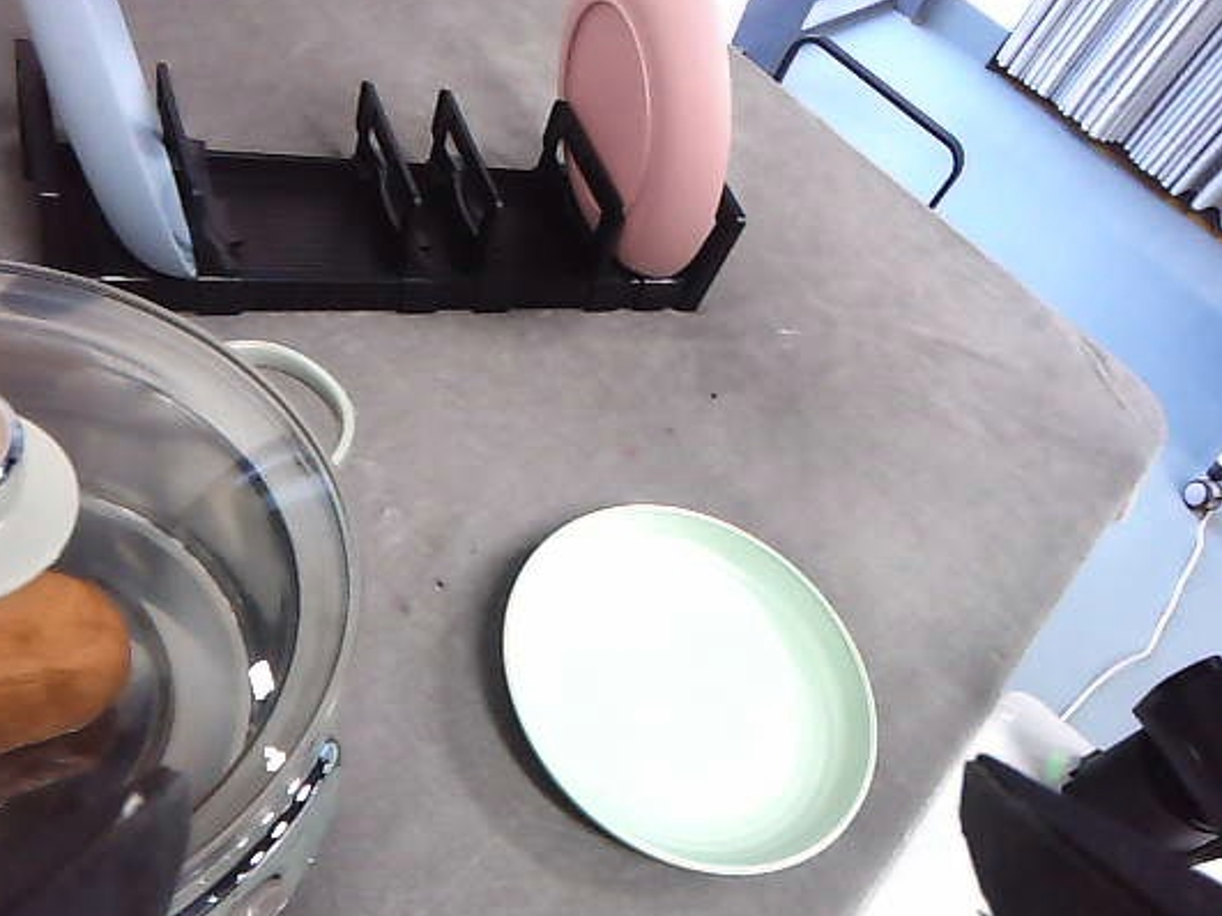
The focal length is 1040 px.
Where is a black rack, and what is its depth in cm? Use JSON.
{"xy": [373, 229], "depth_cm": 65.4}
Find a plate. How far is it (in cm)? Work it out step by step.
Location: (691, 693)
Edge pixels: (543, 543), (837, 837)
Size in the image = √((837 - 543)² + (837 - 543)²) = 416 px
Actual size ≈ 20.7 cm
Depth = focal length · actual size / size in the image = 1040 · 20.7 / 416 = 51.8 cm
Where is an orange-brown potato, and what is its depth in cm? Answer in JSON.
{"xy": [17, 670], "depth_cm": 33.6}
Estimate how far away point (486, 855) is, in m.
0.46
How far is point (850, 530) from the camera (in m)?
0.66
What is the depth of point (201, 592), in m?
0.43
